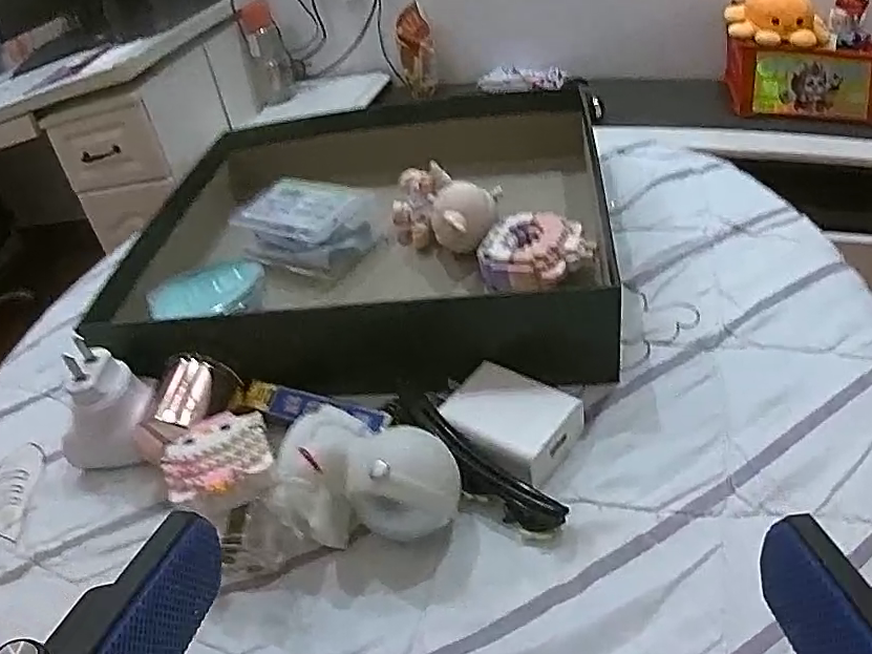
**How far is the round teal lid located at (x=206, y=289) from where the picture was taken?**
The camera is 33.8 centimetres from the round teal lid located at (x=206, y=289).

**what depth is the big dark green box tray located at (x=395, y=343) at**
It's about 28.7 centimetres away.

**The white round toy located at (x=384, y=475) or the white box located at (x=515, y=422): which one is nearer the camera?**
Pretty sure it's the white round toy.

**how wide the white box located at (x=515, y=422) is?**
That'd be about 5.4 centimetres.

